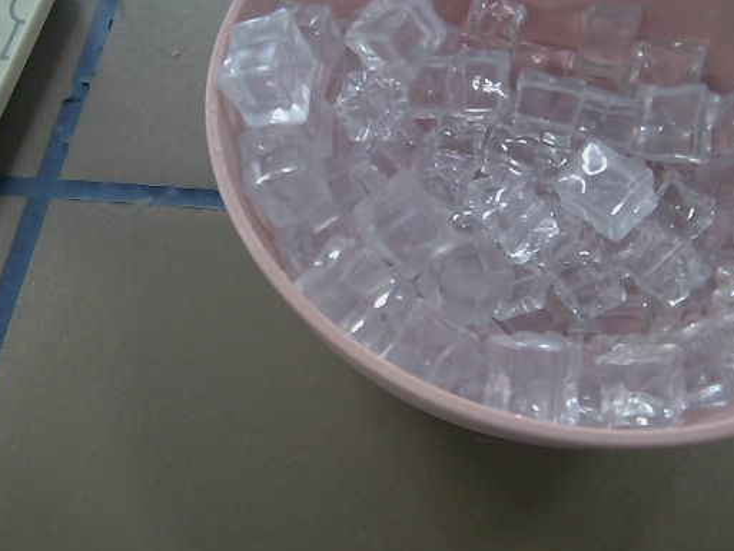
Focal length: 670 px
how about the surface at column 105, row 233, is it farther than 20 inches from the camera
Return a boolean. false
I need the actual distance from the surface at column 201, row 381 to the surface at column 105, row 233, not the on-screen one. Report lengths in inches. I get 3.0 inches.
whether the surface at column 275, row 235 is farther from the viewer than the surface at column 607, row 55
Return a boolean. false
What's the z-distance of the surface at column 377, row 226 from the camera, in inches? I'd estimate 8.1 inches.
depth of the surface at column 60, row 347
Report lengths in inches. 9.9 inches from the camera.
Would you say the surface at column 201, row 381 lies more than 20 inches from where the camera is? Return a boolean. false
